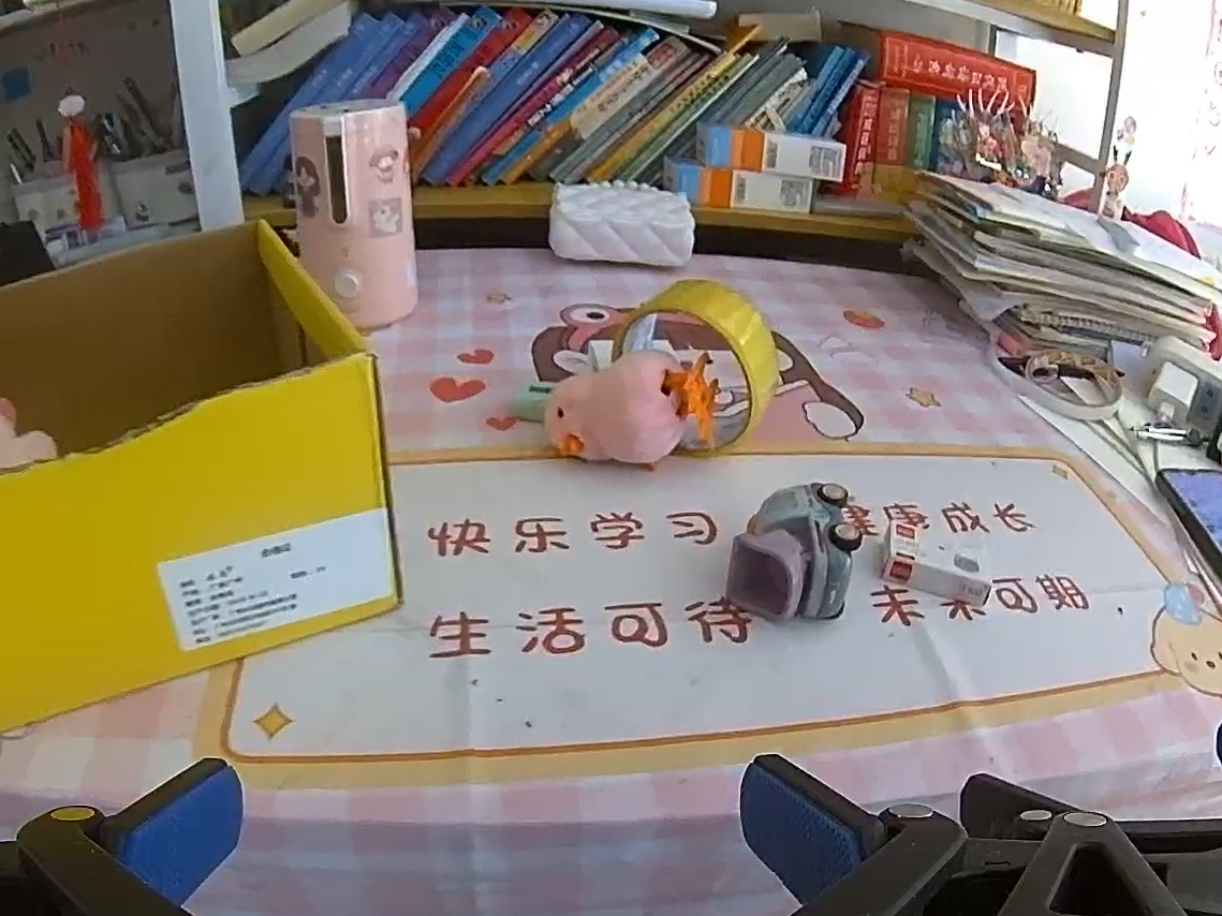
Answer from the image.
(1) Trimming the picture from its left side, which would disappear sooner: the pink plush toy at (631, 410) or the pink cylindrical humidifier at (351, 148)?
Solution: the pink cylindrical humidifier
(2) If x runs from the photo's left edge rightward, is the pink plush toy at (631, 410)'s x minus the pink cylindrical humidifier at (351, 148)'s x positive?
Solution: yes
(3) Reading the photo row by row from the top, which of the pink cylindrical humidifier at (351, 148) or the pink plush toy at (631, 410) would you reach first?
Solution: the pink cylindrical humidifier
